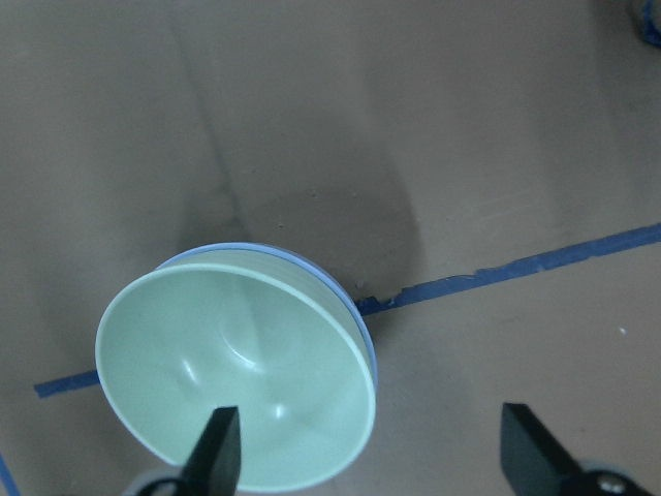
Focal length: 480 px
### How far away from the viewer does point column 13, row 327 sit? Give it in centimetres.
31.3 cm.

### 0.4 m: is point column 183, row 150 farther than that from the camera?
No.

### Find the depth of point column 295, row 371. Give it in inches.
11.0 in.

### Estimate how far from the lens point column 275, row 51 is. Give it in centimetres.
25.5 cm.

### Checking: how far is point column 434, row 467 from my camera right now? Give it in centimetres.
30.1 cm.

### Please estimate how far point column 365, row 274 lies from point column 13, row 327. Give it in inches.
9.3 in.

